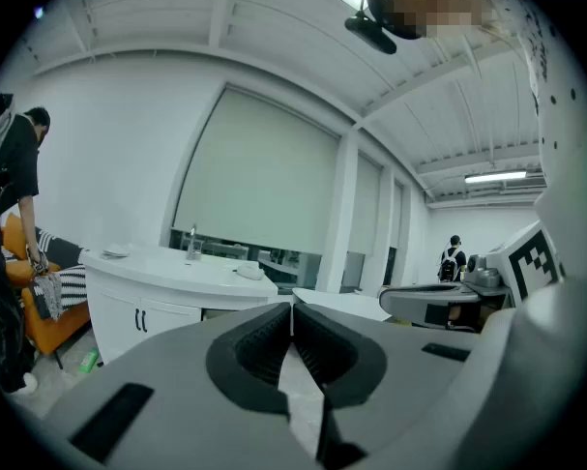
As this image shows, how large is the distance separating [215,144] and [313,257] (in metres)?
1.745

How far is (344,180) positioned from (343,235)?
0.651 meters

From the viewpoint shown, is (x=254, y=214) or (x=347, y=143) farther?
(x=347, y=143)

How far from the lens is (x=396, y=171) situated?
7.306 feet

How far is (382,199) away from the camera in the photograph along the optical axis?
2.178 meters

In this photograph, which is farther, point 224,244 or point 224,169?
point 224,244

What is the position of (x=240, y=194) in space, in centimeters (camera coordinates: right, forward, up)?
(-47.6, 123.6, 36.1)

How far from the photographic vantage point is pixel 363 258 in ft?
7.655

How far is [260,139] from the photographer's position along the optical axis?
1.286 meters

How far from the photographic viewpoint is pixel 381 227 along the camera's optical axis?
2134 mm

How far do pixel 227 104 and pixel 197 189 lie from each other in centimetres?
94.6

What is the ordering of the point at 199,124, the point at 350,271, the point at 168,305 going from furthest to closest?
the point at 350,271
the point at 199,124
the point at 168,305

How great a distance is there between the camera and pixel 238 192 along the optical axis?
122.6 cm

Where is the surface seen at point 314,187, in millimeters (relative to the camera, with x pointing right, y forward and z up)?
(242, 1594, 540)

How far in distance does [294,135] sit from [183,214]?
1.394m

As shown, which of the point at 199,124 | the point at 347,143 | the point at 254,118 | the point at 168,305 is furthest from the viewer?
the point at 347,143

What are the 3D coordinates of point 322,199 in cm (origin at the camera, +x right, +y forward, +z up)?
(33.7, 165.1, 40.9)

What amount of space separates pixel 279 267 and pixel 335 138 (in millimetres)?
1954

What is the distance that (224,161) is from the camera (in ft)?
3.775

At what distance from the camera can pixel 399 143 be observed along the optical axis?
187.8 cm

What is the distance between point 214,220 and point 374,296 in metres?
2.362

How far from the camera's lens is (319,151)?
1616 millimetres
